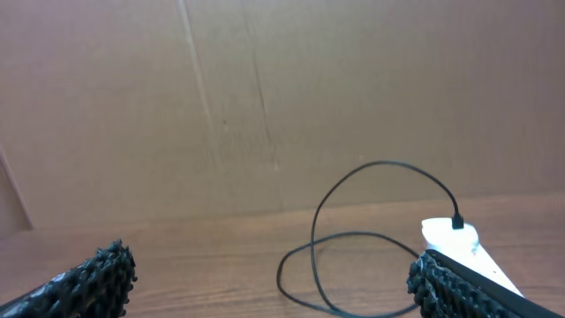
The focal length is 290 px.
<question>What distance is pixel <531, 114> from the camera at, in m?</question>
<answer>In this image, the depth of pixel <531, 114> is roughly 0.530 m.</answer>
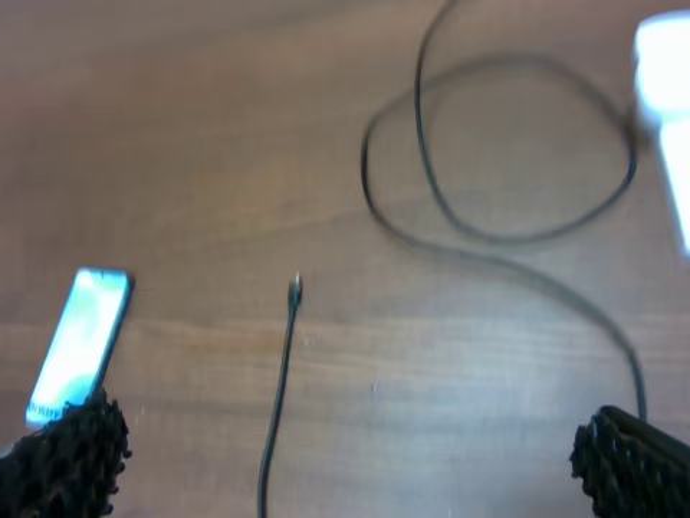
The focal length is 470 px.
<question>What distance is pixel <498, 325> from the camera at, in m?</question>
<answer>In this image, the depth of pixel <498, 325> is roughly 0.363 m.</answer>
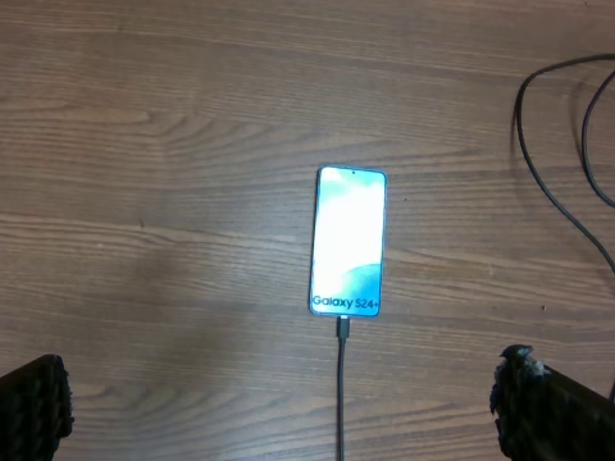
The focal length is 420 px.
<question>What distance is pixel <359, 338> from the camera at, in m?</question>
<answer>In this image, the depth of pixel <359, 338> is roughly 0.449 m.</answer>
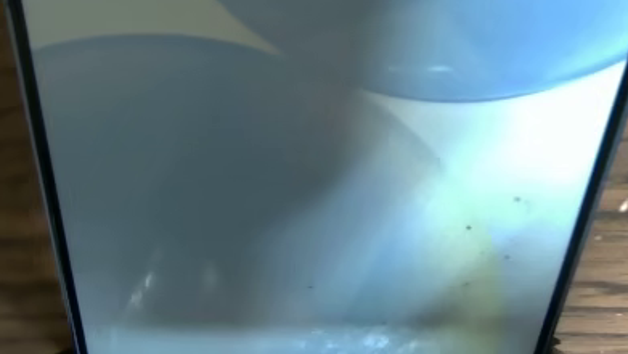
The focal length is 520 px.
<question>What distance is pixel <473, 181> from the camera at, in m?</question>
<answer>In this image, the depth of pixel <473, 181> is roughly 0.068 m.</answer>
